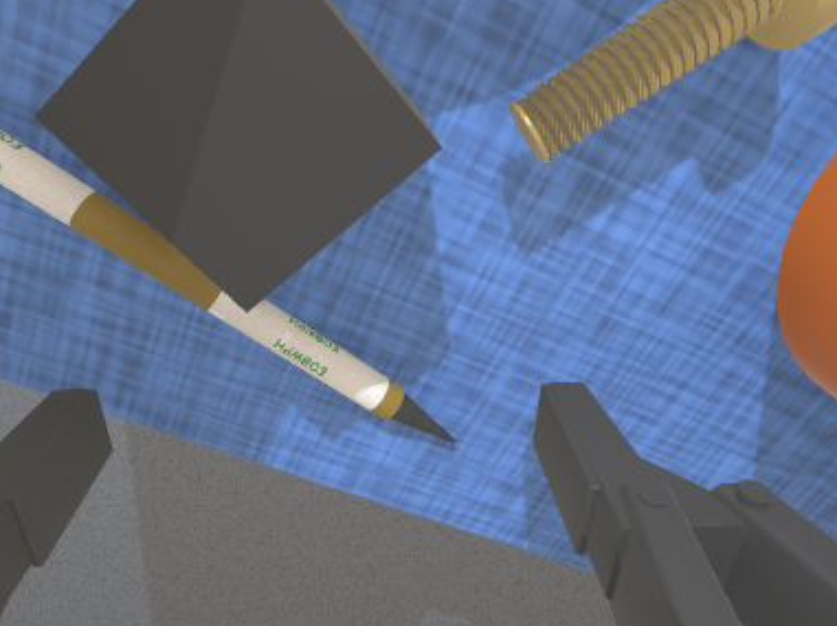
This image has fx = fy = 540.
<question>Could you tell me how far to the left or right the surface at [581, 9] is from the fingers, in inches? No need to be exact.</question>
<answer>right by 2 in</answer>
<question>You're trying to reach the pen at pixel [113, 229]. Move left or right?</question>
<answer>left</answer>
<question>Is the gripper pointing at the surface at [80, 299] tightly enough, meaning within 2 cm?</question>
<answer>no</answer>
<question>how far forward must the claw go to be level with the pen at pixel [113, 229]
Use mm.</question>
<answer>8 mm</answer>
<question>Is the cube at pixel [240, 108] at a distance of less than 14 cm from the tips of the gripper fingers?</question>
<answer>yes</answer>
